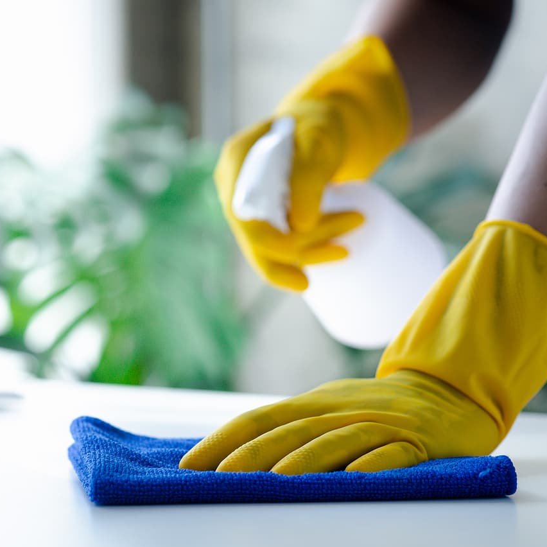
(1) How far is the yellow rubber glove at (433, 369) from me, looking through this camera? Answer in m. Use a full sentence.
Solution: In this image, the depth of the yellow rubber glove at (433, 369) is roughly 0.683 m.
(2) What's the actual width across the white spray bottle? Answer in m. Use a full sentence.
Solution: The white spray bottle has a width of 0.081 m.
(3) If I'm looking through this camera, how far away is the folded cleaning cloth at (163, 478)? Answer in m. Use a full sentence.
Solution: In camera coordinates, the folded cleaning cloth at (163, 478) has a depth of 0.552 m.
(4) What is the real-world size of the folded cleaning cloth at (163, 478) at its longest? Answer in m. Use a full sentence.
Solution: The estimated length of the folded cleaning cloth at (163, 478) is 0.175 m.
